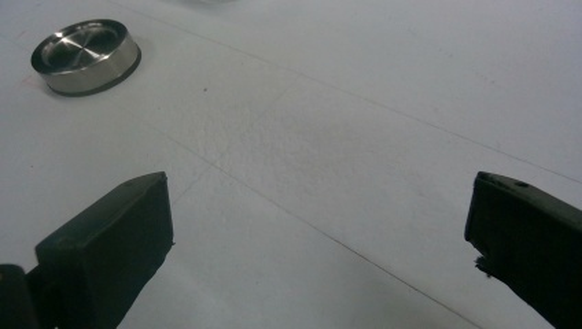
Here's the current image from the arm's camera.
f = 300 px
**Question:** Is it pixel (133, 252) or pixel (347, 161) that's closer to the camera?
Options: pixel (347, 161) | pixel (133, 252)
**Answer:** pixel (133, 252)

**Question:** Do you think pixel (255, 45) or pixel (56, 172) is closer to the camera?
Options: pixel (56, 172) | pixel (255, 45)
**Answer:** pixel (56, 172)

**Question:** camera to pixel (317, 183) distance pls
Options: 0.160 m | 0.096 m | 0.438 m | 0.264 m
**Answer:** 0.160 m

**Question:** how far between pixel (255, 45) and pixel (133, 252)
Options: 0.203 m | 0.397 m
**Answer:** 0.203 m

